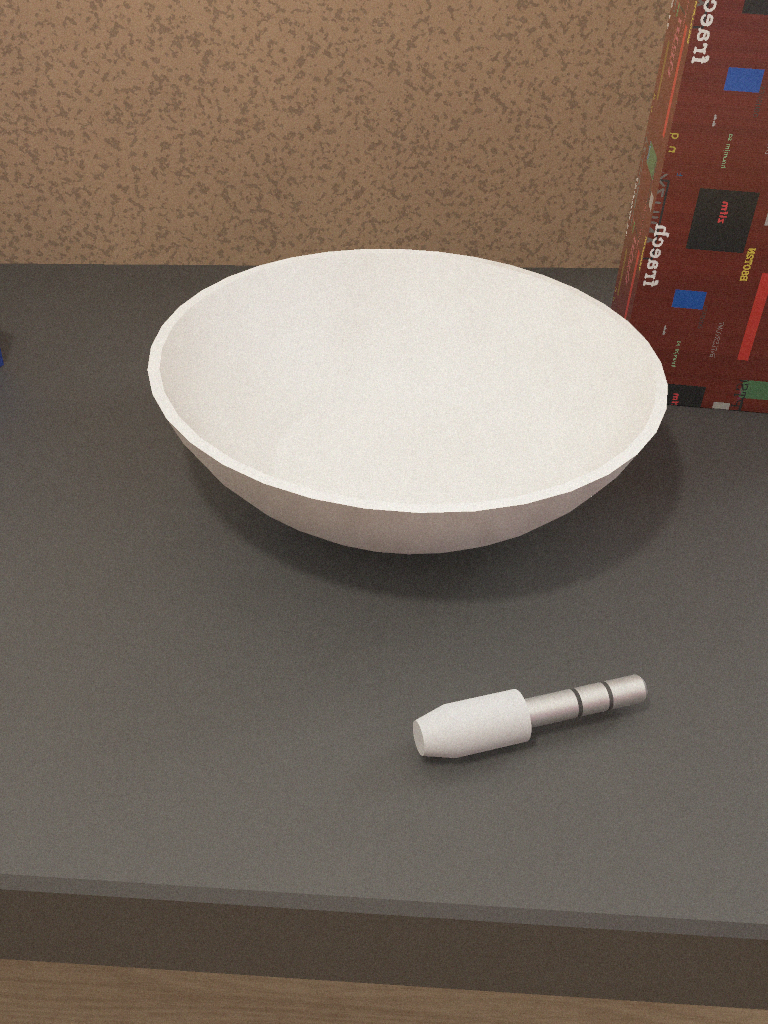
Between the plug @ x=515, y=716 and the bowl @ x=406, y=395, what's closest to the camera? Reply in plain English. Looks like the plug.
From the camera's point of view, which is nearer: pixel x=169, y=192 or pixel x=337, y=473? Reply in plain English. Pixel x=337, y=473 is closer.
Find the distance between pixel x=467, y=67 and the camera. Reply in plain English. 36.7 cm, roughly.
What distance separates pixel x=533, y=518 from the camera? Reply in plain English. Close to 23.5 cm.
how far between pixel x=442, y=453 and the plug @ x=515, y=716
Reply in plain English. 10.6 cm
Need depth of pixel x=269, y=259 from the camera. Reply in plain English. 40.6 cm.
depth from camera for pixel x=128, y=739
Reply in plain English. 21.9 cm from the camera.
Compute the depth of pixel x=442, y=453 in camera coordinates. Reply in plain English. It's roughly 30.2 cm from the lens.
